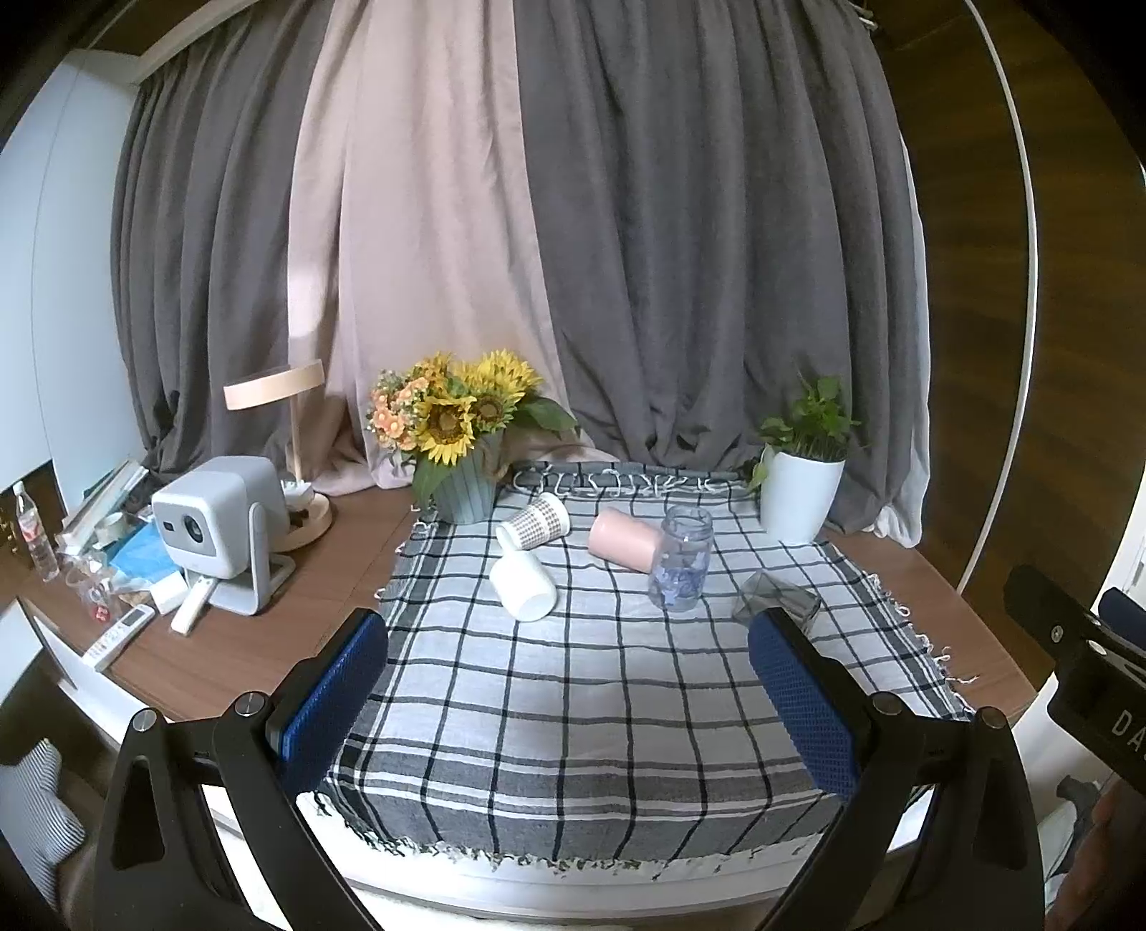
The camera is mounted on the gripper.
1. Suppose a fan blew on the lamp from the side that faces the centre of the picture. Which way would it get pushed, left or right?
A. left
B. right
A. left
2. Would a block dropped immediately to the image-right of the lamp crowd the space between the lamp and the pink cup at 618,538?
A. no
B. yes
B. yes
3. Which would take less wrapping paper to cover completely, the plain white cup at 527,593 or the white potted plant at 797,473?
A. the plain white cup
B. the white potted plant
A. the plain white cup
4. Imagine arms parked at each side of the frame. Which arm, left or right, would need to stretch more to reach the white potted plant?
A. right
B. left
B. left
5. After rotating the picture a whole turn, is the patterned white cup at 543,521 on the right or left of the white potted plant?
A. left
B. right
A. left
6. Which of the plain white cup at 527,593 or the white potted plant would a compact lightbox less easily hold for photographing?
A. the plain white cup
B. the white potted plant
B. the white potted plant
